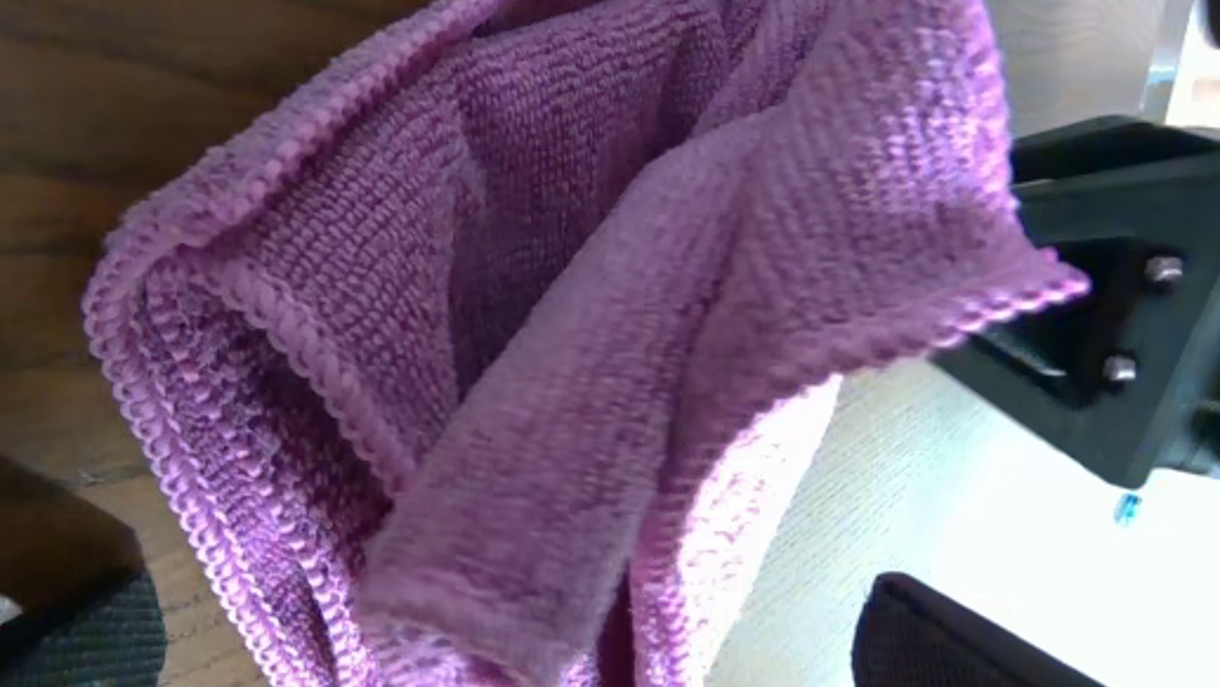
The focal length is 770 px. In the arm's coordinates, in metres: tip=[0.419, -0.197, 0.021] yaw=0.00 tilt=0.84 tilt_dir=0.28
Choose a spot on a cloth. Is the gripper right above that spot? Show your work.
Cloth: at (484, 312)
Spot straight below the gripper: (337, 522)
Offset right in the picture ≈ 0.016 m
Offset up in the picture ≈ 0.032 m
Picture right, in the arm's axes = (cos(yaw), sin(yaw)) = (cos(0.00), sin(0.00)) = (1.000, 0.000)
Picture up, in the arm's axes = (-sin(yaw), cos(yaw)) = (0.000, 1.000)
Move = offset right × picture right + offset up × picture up = 0.016 × (1.000, 0.000) + 0.032 × (0.000, 1.000) = (0.016, 0.032) m
New position = tip + move = (0.419, -0.197) + (0.016, 0.032) = (0.435, -0.165) m
Length of the move = √(0.016² + 0.032²) = 0.036 m
Lined up (within 0.02 m)? 0.036 ≥ 0.02, so no
